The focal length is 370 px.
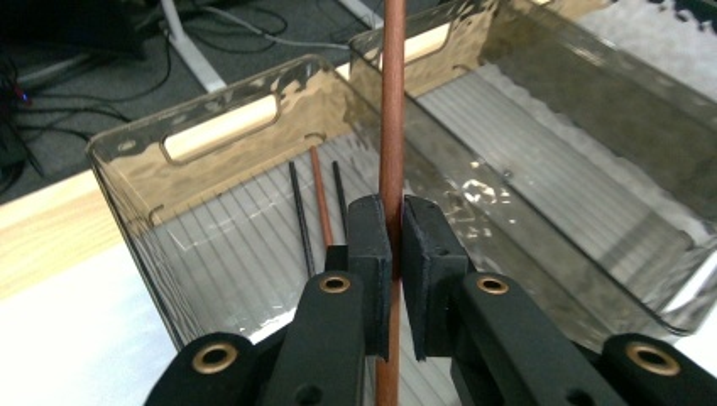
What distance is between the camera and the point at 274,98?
26.1cm

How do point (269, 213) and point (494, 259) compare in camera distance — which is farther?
point (269, 213)

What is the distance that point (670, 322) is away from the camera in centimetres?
18.1

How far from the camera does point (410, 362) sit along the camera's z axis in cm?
21.8

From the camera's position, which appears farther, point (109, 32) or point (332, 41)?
point (332, 41)

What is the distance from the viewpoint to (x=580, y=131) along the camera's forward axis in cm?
31.9

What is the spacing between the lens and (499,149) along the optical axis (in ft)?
1.047

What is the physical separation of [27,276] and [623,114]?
1.454 ft

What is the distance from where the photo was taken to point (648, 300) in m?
0.240

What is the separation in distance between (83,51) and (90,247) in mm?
1372

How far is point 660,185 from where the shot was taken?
294mm

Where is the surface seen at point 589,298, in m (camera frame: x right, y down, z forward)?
(0.123, 0.051, 0.192)

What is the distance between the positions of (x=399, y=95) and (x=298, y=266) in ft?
0.517

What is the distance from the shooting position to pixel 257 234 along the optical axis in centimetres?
25.9

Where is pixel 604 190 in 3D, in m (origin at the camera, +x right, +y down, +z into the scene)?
(0.205, -0.009, 0.300)

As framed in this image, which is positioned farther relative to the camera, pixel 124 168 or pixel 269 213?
pixel 269 213

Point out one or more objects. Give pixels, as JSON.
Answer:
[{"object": "brown chopstick", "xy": [389, 102]}]

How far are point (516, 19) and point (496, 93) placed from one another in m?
0.068
